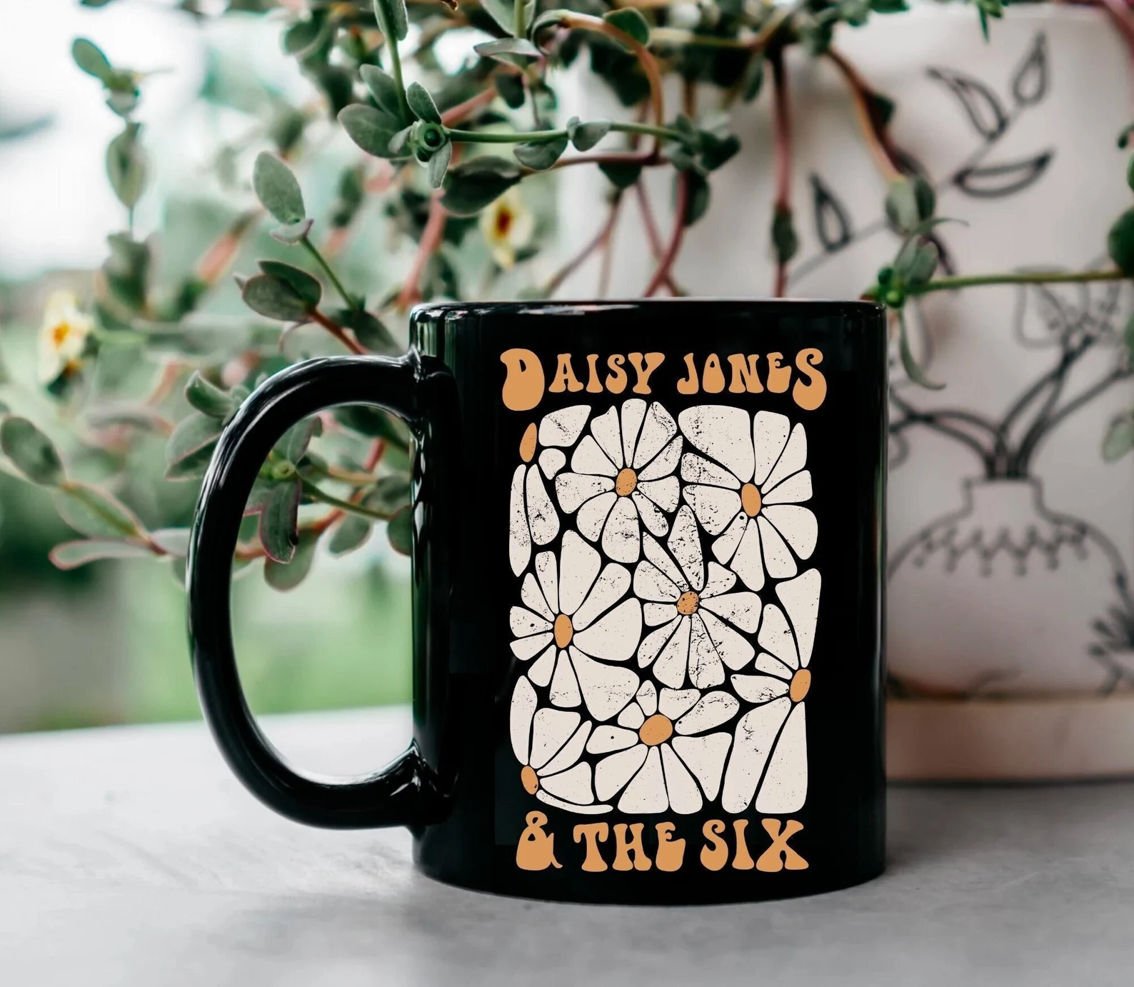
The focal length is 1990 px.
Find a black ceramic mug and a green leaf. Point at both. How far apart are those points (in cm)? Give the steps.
Black ceramic mug: at (609, 595), depth ≈ 32.5 cm
Green leaf: at (93, 553), depth ≈ 39.7 cm
Gap in the image plane ≈ 10.1 cm
Depth gap = 39.7 - 32.5 = 7.2 cm
Total distance = √(gap in the image plane² + depth gap²) = √(10.1² + 7.2²) = 12.4 cm
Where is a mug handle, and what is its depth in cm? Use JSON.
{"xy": [214, 587], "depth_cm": 32.6}
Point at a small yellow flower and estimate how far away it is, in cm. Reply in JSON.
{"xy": [63, 337], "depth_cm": 42.8}
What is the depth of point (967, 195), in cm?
40.3
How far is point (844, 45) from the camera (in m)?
0.41
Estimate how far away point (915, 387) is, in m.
0.41
